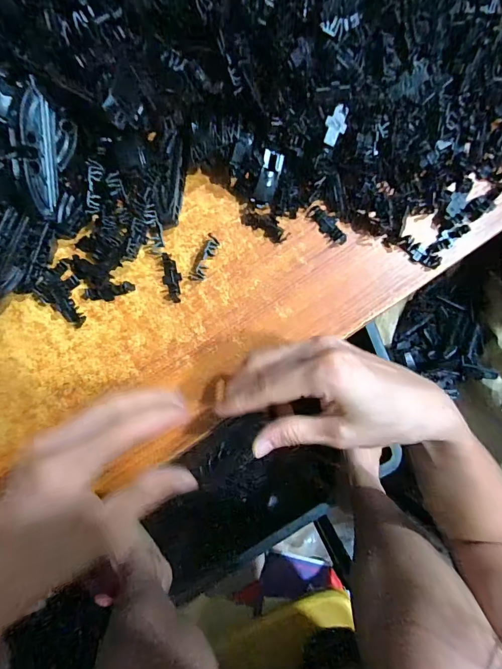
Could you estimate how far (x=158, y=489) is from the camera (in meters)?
0.199

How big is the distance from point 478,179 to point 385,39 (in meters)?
0.125

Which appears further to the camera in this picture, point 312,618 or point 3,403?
point 312,618

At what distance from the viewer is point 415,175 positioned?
291mm

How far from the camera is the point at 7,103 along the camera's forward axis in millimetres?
234

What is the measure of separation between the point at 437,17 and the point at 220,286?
0.782 ft

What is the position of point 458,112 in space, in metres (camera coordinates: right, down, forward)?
(0.152, -0.164, 0.290)

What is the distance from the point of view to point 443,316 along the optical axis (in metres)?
0.835

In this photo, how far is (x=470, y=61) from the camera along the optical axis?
28.1 cm

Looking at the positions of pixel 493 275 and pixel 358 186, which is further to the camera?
pixel 493 275

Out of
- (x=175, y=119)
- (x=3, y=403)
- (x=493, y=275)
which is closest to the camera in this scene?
(x=175, y=119)

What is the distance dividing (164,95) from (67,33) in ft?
0.192

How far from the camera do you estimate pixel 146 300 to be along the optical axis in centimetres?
29.3

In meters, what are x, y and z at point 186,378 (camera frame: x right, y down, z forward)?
(-0.047, 0.033, 0.290)

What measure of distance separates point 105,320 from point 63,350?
38 mm

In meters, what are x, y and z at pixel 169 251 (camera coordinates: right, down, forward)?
(-0.061, -0.062, 0.295)

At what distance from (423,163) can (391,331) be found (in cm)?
57.6

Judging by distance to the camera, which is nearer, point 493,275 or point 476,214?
point 476,214

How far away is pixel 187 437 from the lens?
289 mm

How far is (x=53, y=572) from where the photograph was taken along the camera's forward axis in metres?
0.191

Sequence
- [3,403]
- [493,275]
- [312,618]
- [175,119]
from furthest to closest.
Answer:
[493,275] > [312,618] > [3,403] > [175,119]

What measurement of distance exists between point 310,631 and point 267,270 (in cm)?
44.3

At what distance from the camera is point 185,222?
298 millimetres
